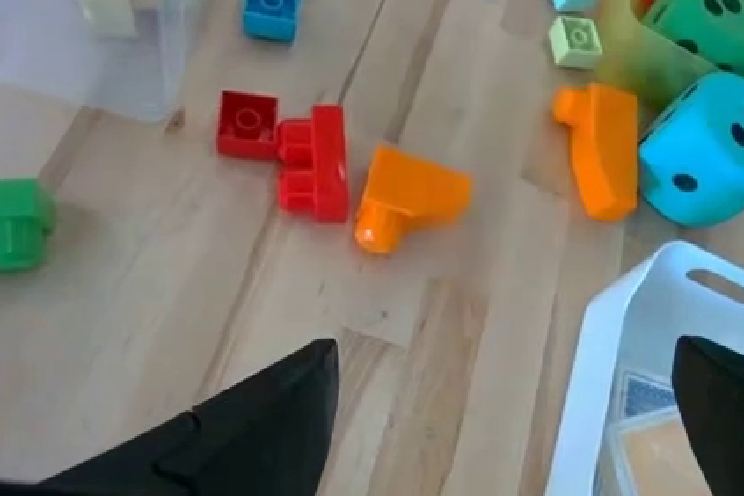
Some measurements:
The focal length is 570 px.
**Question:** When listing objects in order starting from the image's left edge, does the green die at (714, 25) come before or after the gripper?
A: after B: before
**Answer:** A

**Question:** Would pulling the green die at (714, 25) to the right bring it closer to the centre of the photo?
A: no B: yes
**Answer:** A

